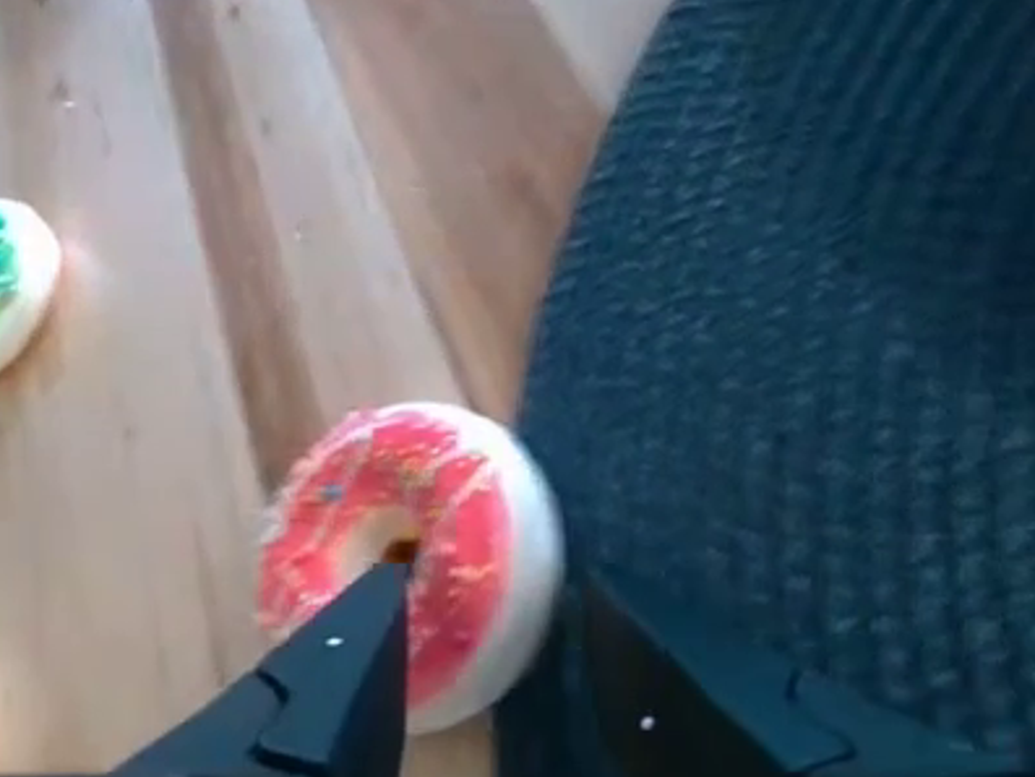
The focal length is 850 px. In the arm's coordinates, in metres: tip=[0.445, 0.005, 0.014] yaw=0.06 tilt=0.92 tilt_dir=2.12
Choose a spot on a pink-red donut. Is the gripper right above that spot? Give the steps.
Pink-red donut: pixel (418, 488)
Where the gripper would land: (508, 594)
Offset right in the image: about -0.010 m
Offset up in the image: about 0.015 m
Image right, in the arm's axes = (cos(yaw), sin(yaw)) = (cos(0.06), sin(0.06)) = (0.998, 0.060)
Image up, in the arm's axes = (-sin(yaw), cos(yaw)) = (-0.060, 0.998)
Move = offset right * image right + offset up * image up = -0.010 * (0.998, 0.060) + 0.015 * (-0.060, 0.998) = (-0.011, 0.014) m
Target = tip + move = (0.445, 0.005) + (-0.011, 0.014) = (0.434, 0.019) m
Length of the move = sqrt((-0.011)^2 + 0.014^2) = 0.018 m
Lined up (within 0.02 m)? 0.018 < 0.02, so yes
